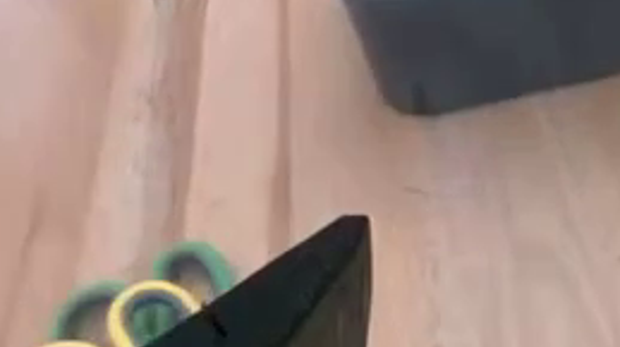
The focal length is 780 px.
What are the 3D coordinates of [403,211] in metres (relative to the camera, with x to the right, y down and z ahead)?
(0.041, 0.016, 0.332)

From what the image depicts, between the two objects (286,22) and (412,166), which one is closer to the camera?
(412,166)

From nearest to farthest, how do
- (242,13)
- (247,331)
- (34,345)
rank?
(247,331), (34,345), (242,13)

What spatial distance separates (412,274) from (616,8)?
140 mm

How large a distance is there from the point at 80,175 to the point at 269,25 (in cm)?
12.2

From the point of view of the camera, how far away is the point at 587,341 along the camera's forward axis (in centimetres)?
27.8

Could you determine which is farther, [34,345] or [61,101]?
[61,101]

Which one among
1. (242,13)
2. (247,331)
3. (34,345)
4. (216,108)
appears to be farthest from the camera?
(242,13)

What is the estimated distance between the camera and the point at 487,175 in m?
0.33

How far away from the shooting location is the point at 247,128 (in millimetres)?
382

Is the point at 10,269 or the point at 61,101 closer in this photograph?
the point at 10,269

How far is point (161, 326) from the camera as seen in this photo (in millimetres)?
313

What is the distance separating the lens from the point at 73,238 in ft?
1.21

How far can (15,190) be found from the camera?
15.47 inches

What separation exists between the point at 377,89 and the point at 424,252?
9.6 centimetres

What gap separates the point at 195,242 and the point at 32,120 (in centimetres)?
13.4

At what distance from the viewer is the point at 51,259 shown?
1.192ft

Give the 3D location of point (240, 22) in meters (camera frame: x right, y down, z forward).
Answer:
(-0.037, -0.083, 0.430)

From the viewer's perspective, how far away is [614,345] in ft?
0.90

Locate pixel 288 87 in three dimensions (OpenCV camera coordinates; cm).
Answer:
(-1.0, -4.4, 39.2)

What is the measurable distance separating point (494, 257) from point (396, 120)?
0.09 m

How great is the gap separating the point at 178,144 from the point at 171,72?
0.05 meters

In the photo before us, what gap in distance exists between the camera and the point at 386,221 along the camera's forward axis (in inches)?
13.02
